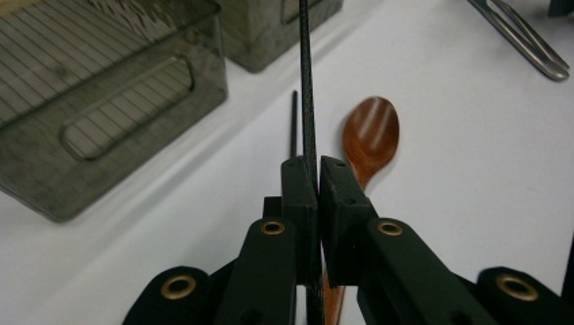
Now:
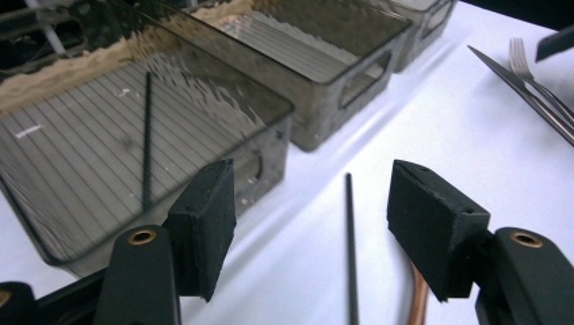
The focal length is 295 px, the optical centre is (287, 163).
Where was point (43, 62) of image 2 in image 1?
out of view
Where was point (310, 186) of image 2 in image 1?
[255, 104]
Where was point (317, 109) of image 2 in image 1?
[253, 18]
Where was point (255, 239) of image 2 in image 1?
[196, 155]
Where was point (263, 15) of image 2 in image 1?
out of view
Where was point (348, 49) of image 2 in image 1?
out of view
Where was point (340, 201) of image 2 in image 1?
[285, 117]
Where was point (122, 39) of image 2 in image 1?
out of view
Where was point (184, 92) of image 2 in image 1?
[122, 18]
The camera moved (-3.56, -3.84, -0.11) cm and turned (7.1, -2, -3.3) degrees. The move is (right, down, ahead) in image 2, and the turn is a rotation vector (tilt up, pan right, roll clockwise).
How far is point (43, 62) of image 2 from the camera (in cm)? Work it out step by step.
In image 1: out of view, so can't triangulate
Estimated depth: about 29.0 cm
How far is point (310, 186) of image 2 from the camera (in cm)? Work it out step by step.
In image 1: (255, 104)
Lens distortion: small
Corrected for the turn = (255, 104) rotated by (-7.1, 2, 3.3) degrees = (268, 140)
Disparity in y = 140 - 186 = -46 px
Pixels from centre = 140 - 163 = -23 px
Depth = (focal length * move down - pixels from centre * move ahead) / disparity = (295 * (-3.84) - (-23) * (-0.11)) / (-46) = (-1132.8 - 2.53) / (-46) = -1135.33 / (-46) = 24.7 cm
